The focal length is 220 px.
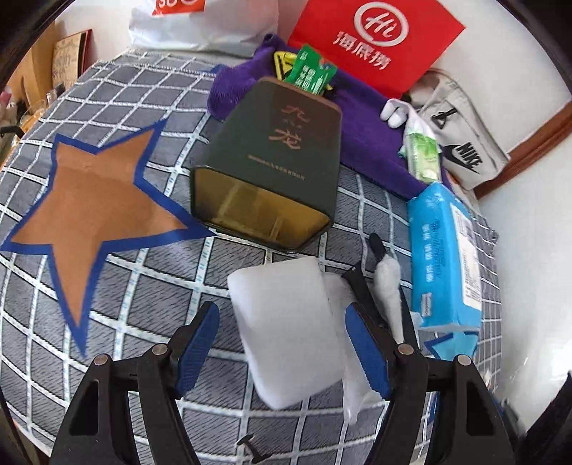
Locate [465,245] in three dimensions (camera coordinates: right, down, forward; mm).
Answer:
(197, -3, 176)

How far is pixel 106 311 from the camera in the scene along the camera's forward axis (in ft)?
0.331

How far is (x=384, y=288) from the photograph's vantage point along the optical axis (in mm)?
163

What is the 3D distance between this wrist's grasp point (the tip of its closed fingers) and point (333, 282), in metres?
0.047

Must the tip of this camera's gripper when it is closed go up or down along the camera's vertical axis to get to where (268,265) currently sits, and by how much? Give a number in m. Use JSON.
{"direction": "up", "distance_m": 0.025}

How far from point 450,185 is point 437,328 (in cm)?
23.8

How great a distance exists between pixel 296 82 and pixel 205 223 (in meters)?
0.196

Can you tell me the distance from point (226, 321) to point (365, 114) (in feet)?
1.150

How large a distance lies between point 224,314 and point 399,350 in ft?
0.335

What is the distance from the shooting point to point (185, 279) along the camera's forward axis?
0.425ft

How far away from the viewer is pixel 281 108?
0.414 ft

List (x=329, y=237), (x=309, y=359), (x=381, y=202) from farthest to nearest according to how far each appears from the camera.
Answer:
(x=381, y=202), (x=329, y=237), (x=309, y=359)

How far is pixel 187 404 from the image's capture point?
10.1 centimetres

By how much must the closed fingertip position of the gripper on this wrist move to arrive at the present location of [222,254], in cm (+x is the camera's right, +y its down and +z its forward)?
(-4.0, -3.1, 1.3)

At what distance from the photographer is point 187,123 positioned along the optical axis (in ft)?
0.541

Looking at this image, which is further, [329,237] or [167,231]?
[329,237]

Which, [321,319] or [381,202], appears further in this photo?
[381,202]

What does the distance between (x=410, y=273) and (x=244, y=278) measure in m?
0.185

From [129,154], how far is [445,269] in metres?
0.295

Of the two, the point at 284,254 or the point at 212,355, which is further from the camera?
the point at 284,254

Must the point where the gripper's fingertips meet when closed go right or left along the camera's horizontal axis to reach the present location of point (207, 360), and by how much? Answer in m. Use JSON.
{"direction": "left", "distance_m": 0.045}

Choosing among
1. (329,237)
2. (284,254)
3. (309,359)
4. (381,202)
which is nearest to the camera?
(309,359)

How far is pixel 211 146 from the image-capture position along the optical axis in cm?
10.0

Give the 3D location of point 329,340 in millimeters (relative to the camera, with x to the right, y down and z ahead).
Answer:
(27, 53, 117)

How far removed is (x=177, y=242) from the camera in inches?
5.31

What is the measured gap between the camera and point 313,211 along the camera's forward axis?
0.109 metres

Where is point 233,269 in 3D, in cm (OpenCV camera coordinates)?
(-3.3, 1.4, 14.3)
